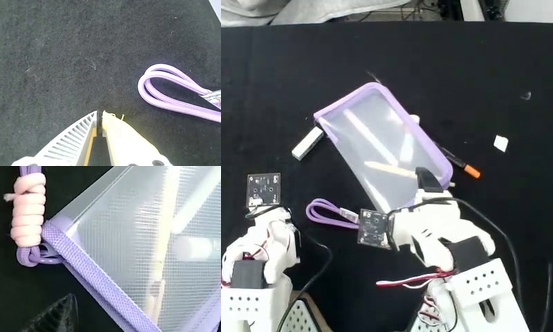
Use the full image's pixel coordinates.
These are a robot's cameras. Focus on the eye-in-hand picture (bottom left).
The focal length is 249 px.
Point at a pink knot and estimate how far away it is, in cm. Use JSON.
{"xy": [28, 201], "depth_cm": 13.3}
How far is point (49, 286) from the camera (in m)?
0.160
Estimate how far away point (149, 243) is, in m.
0.184
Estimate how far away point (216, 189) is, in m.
0.206
